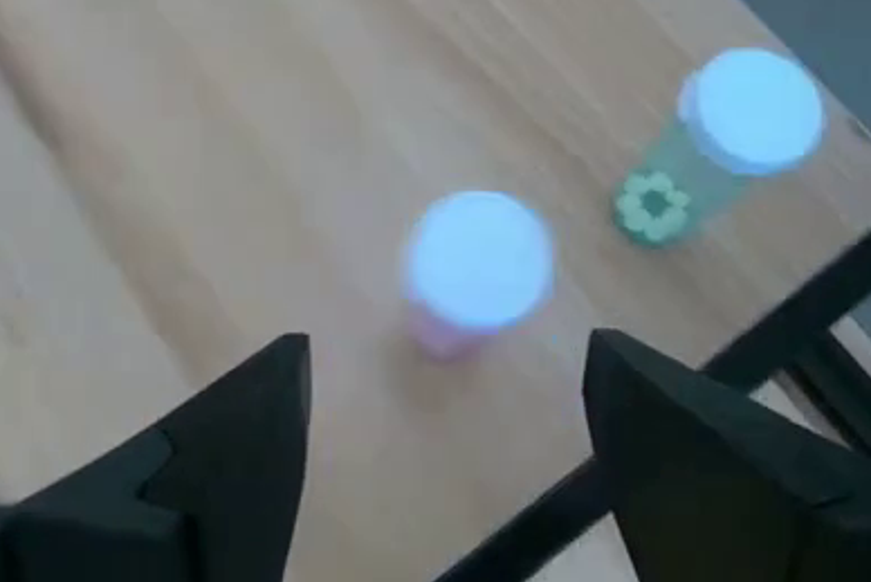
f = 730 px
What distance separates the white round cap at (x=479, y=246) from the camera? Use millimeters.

Roughly 138 millimeters.

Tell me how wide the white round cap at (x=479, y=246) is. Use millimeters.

Just about 28 millimeters.

